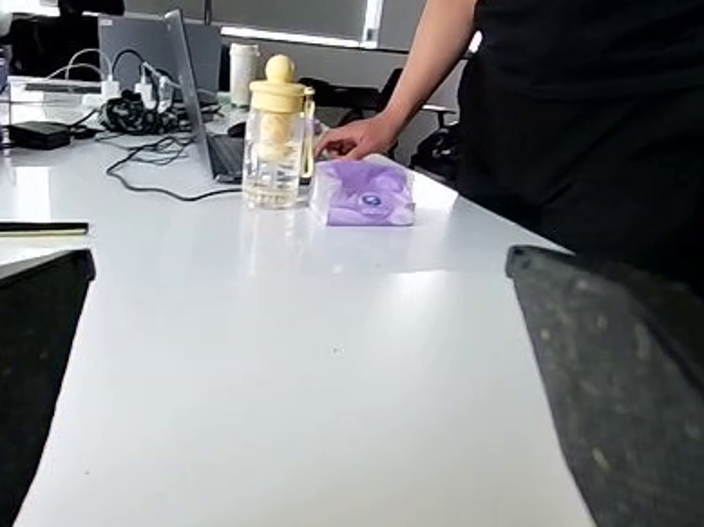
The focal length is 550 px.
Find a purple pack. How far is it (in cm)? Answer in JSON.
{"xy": [355, 191], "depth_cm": 66.7}
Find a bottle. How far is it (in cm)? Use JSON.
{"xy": [279, 109], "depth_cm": 66.9}
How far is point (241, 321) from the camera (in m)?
0.423
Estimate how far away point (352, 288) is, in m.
0.497
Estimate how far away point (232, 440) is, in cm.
29.7
